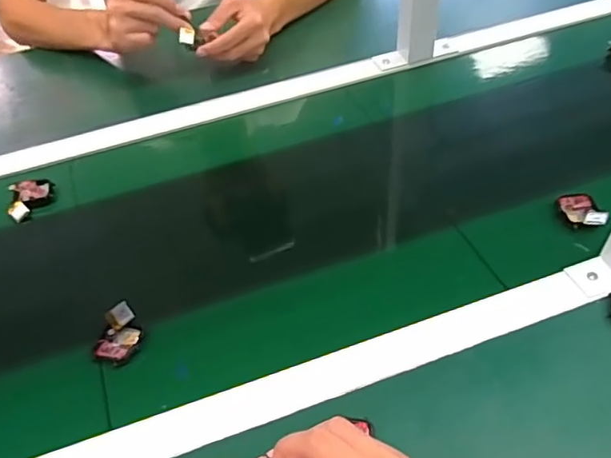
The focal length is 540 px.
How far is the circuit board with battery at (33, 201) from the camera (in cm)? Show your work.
Opposite edges: (9, 190), (55, 190)
Physical span ≈ 5.3 cm
Span in the image = 55 − 9 = 46 px
Depth = focal length × physical span ÷ span in the image = 540 × 5.3 ÷ 46 = 62.2 cm
